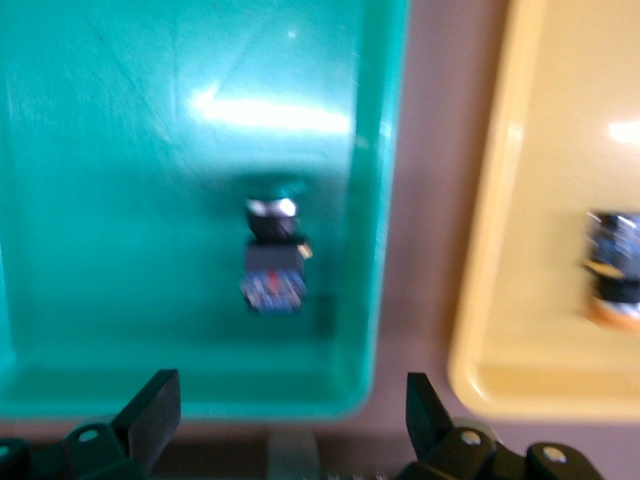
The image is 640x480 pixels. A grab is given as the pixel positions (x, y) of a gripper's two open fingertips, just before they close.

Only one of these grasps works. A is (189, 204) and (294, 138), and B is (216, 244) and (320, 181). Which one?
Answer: B

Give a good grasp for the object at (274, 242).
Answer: [[229, 243], [323, 247]]

